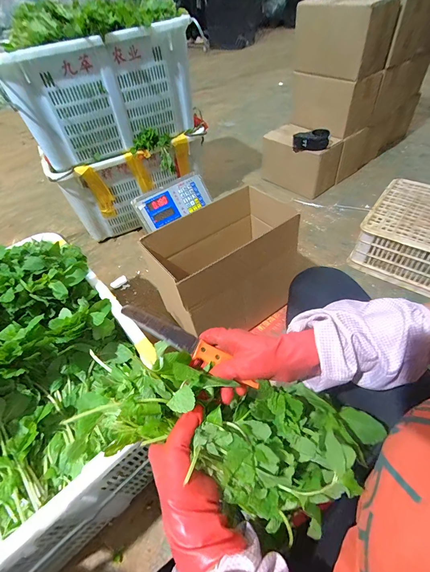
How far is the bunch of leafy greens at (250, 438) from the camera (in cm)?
33.3
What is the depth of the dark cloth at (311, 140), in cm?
124.3
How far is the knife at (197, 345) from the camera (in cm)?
37.0
